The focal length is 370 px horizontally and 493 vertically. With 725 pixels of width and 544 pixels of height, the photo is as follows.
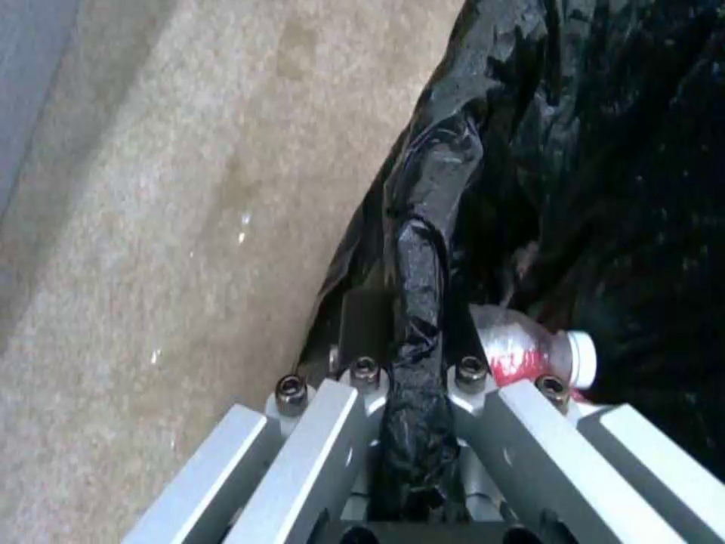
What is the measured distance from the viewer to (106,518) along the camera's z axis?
288 mm

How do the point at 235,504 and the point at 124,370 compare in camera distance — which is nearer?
the point at 235,504

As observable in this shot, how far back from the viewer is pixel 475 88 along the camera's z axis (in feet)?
0.446

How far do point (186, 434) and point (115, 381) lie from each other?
0.069m

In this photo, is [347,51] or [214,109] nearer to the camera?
[214,109]

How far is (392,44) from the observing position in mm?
526

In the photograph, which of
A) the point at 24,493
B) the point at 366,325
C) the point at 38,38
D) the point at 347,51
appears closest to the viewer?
the point at 366,325

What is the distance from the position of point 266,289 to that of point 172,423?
4.83 inches

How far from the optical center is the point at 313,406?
82 mm

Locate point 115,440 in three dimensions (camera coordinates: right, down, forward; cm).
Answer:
(-20.5, 10.3, 30.5)

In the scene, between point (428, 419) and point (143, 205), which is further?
point (143, 205)

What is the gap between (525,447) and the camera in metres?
0.073

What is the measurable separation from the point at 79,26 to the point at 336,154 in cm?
29.0

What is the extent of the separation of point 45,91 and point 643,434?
0.489m

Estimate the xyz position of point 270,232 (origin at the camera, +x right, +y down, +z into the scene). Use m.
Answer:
(-0.099, -0.034, 0.394)

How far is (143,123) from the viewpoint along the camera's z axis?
1.273ft

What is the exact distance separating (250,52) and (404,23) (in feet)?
0.758

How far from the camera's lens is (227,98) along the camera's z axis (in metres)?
0.425

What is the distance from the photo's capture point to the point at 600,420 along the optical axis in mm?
76

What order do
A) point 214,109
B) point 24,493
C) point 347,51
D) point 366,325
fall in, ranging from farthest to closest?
1. point 347,51
2. point 214,109
3. point 24,493
4. point 366,325

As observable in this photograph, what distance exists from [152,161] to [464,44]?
13.76 inches

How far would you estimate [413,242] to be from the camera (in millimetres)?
108

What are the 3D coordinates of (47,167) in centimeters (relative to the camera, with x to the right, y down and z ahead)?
(-29.9, -7.6, 34.9)
